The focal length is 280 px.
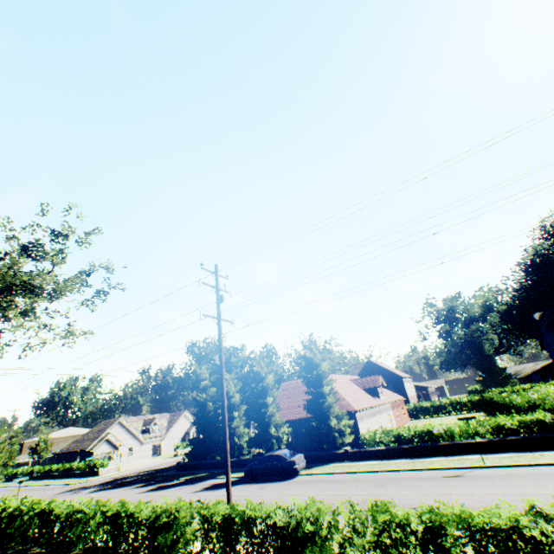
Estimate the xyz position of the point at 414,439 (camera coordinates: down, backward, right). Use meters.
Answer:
(12.12, -20.69, 10.25)

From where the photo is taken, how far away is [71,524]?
12969mm

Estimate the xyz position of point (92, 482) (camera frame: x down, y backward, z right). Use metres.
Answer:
(24.52, -33.03, -22.04)

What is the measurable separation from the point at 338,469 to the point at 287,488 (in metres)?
4.38

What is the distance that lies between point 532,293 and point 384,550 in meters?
56.9

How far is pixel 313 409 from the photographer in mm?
25297

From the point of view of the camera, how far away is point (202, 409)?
32.9 meters

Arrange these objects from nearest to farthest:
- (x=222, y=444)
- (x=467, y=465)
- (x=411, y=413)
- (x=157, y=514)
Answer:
(x=157, y=514), (x=467, y=465), (x=222, y=444), (x=411, y=413)

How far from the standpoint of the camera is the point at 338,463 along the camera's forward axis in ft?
70.9

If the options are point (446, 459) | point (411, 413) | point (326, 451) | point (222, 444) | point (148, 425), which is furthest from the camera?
point (148, 425)

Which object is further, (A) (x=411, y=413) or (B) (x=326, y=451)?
(A) (x=411, y=413)

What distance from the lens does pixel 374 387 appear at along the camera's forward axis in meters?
36.2

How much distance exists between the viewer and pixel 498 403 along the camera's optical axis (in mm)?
34719

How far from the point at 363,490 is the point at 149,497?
16.4 meters

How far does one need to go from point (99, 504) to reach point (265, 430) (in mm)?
16992

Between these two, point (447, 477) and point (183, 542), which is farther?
point (447, 477)

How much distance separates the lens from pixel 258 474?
2102 centimetres

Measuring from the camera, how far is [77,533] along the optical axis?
12297 mm

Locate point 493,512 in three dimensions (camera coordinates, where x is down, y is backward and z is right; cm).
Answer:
(516, -608, 476)

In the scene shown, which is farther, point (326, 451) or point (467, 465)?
point (326, 451)

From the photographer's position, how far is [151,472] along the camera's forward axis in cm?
3400

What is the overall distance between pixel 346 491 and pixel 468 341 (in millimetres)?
77333

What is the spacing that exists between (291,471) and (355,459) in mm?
5460
